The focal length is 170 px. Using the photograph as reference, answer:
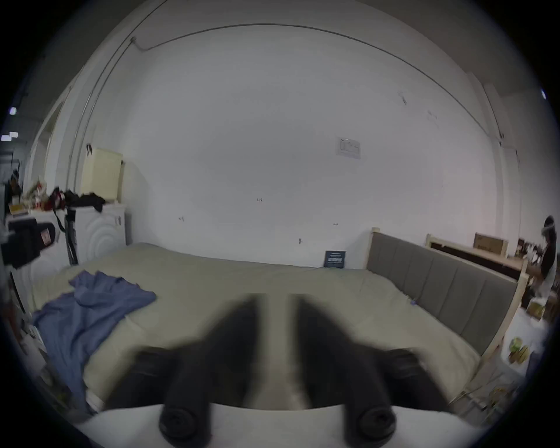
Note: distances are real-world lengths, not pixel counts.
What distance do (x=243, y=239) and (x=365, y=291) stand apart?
918mm

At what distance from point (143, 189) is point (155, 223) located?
0.357 meters

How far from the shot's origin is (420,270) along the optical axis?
25.15 inches

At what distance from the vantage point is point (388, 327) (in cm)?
49.0

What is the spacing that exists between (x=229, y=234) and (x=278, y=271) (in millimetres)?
472

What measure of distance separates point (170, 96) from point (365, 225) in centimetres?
220.4

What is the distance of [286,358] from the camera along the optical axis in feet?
1.274

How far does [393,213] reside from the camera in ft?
4.176

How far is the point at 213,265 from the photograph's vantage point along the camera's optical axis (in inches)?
39.70

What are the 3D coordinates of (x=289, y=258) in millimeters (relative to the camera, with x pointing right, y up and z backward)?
(74, -269, -1273)

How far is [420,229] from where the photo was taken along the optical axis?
1307 millimetres

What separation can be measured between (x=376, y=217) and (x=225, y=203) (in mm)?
1249

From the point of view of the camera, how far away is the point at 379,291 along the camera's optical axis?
78.1 centimetres

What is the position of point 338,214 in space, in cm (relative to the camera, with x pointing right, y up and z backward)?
(46.2, 7.5, -125.6)

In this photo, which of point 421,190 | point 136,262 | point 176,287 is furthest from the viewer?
point 421,190

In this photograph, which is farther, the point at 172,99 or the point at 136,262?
the point at 172,99

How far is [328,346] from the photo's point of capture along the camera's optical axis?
56 mm

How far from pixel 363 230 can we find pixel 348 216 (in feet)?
0.631

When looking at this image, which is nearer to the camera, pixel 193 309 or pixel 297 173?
pixel 193 309

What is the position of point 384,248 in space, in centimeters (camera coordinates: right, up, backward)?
(73.2, -17.2, -100.5)

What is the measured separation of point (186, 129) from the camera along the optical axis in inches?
44.31

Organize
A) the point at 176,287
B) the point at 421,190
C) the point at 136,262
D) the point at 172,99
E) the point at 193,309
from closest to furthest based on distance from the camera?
1. the point at 193,309
2. the point at 176,287
3. the point at 136,262
4. the point at 172,99
5. the point at 421,190

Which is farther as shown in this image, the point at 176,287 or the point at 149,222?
the point at 149,222
